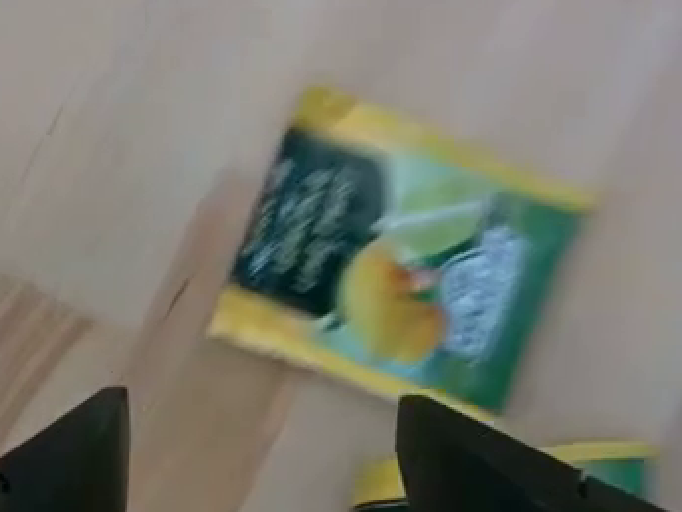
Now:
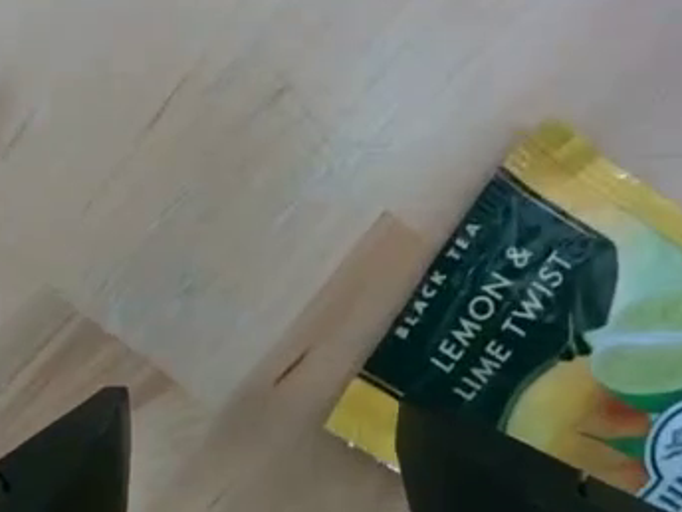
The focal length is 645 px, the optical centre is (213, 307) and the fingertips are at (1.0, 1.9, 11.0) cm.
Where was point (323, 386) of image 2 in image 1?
[205, 300]
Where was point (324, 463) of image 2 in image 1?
[218, 361]
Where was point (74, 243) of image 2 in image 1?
[6, 230]
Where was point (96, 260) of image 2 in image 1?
[24, 239]
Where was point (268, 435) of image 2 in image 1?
[172, 347]
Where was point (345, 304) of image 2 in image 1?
[209, 235]
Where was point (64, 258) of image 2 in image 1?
[0, 243]
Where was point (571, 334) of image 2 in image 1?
[365, 226]
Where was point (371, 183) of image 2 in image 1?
[209, 147]
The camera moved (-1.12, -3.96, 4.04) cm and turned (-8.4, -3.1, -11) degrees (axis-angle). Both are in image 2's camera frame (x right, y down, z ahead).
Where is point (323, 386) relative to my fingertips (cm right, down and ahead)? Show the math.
In image 1: (205, 300)
Lens distortion: small
With the camera's turn undone = (205, 300) rotated by (8.4, 3.1, 11) degrees = (251, 207)
Disparity in y = 207 - 386 = -179 px
Pixels from centre = 207 - 307 = -100 px
Depth = (focal length * move down - pixels from centre * move ahead) / disparity = (645 * (-3.96) - (-100) * 4.04) / (-179) = (-2554.2 - (-404)) / (-179) = -2150.2 / (-179) = 12.0 cm
Right of the camera = (x - centre x) * depth / focal length = (323 - 213) * 12.0 / 645 = 2.0 cm
Down from the camera = (y - centre y) * depth / focal length = (386 - 307) * 12.0 / 645 = 1.5 cm
From the fingertips = (right, down, depth) - fingertips = (2.0, 1.5, 12.0) - (1.0, 1.9, 11.0) = (1.0, -0.4, 1.0) cm
Would closing now pinch that exact spot? maybe
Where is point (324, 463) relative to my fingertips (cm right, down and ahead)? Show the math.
In image 1: (218, 361)
Lens distortion: small
With the camera's turn undone = (218, 361) rotated by (8.4, 3.1, 11) degrees = (251, 270)
Disparity in y = 270 - 463 = -193 px
Pixels from centre = 270 - 307 = -37 px
Depth = (focal length * move down - pixels from centre * move ahead) / disparity = (645 * (-3.96) - (-37) * 4.04) / (-193) = (-2554.2 - (-149.48)) / (-193) = -2404.72 / (-193) = 12.5 cm
Right of the camera = (x - centre x) * depth / focal length = (324 - 213) * 12.5 / 645 = 2.2 cm
Down from the camera = (y - centre y) * depth / focal length = (463 - 307) * 12.5 / 645 = 3.0 cm
From the fingertips = (right, down, depth) - fingertips = (2.2, 3.0, 12.5) - (1.0, 1.9, 11.0) = (1.2, 1.1, 1.5) cm
Would closing now pinch that exact spot? maybe
